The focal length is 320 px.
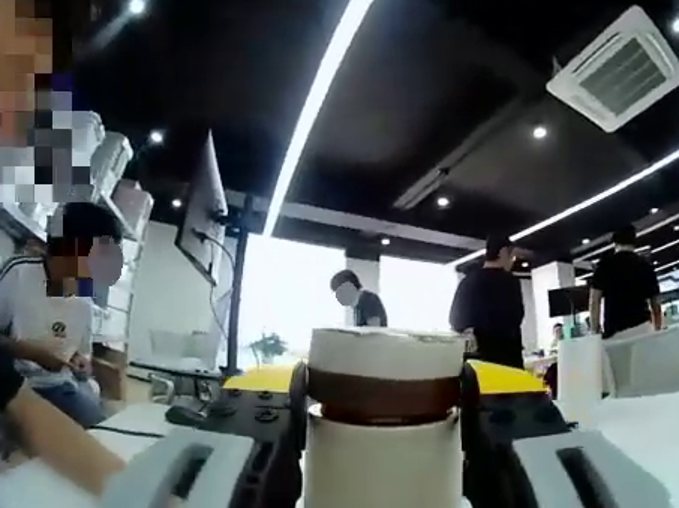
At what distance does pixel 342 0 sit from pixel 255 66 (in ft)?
2.973

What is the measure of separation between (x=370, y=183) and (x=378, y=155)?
0.528 metres

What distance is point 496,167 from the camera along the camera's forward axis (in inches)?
118.96

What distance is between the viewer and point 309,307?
4.611m

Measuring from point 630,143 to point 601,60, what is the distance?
162.0 centimetres

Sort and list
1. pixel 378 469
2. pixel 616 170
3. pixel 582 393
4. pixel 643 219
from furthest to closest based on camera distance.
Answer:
pixel 643 219
pixel 616 170
pixel 582 393
pixel 378 469

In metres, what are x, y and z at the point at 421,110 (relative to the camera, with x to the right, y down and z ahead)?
(0.695, -1.240, 2.461)

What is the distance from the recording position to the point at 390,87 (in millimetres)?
2276

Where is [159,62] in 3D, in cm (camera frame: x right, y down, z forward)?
(-162.9, -157.6, 203.9)

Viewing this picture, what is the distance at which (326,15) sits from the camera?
1693mm

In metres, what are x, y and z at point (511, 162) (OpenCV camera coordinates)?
(1.816, -0.952, 2.893)

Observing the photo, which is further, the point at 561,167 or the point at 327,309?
the point at 327,309

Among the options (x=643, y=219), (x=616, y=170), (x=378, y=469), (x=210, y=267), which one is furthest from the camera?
(x=643, y=219)

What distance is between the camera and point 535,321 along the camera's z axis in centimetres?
499.2

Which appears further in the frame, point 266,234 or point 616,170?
point 266,234

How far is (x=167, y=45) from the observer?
1.888m

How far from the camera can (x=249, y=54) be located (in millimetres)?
2033

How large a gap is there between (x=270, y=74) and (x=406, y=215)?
269.6 centimetres

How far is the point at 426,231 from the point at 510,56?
304.0 cm

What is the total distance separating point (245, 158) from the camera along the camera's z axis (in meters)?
3.299

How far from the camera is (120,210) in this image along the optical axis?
274.6 centimetres
